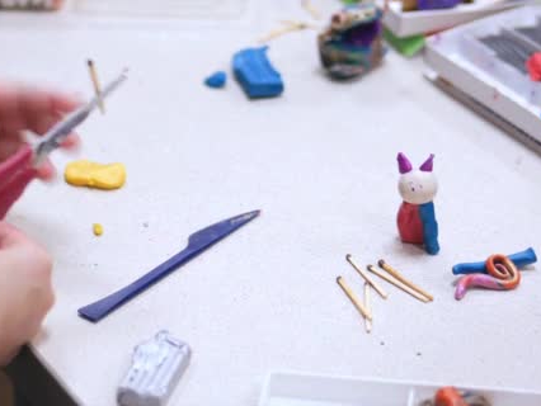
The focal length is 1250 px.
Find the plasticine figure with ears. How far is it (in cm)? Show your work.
Location: (418, 204)
Endpoints: (401, 152), (427, 253)
Size in pixels = √((427 - 401)² + (253 - 152)²) = 104 px
Actual size ≈ 5.6 cm
Depth = focal length · actual size / size in pixels = 1250 · 5.6 / 104 = 67.3 cm
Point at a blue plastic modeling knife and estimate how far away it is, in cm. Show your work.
Location: (168, 265)
Endpoints: (85, 319), (259, 211)
Size in pixels = √((259 - 85)² + (319 - 211)²) = 205 px
Actual size ≈ 10.9 cm
Depth = focal length · actual size / size in pixels = 1250 · 10.9 / 205 = 66.5 cm
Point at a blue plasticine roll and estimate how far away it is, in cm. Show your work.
Location: (480, 267)
Endpoints: (454, 272), (535, 255)
Size in pixels = √((535 - 454)² + (272 - 255)²) = 83 px
Actual size ≈ 4.5 cm
Depth = focal length · actual size / size in pixels = 1250 · 4.5 / 83 = 67.8 cm
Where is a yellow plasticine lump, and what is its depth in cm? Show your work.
Location: (95, 175)
Endpoints: (65, 173), (125, 176)
Size in pixels = √((125 - 65)² + (176 - 173)²) = 60 px
Actual size ≈ 3.5 cm
Depth = focal length · actual size / size in pixels = 1250 · 3.5 / 60 = 72.9 cm
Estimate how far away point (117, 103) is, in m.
0.798
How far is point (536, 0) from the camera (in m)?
0.887
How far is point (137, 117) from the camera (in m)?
0.784
